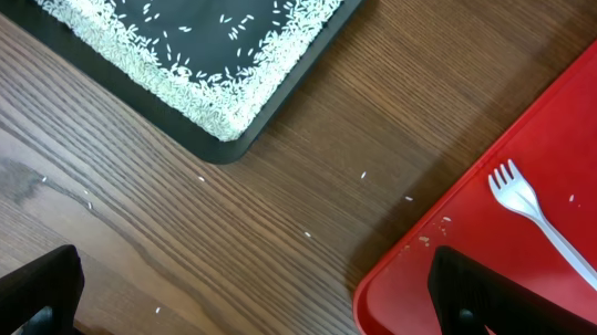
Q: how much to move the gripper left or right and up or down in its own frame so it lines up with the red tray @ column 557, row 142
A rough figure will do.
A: right 24 cm, down 6 cm
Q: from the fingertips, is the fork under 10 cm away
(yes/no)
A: no
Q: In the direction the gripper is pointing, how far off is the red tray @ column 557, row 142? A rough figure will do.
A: 18 cm
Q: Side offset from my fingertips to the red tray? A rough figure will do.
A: right 24 cm
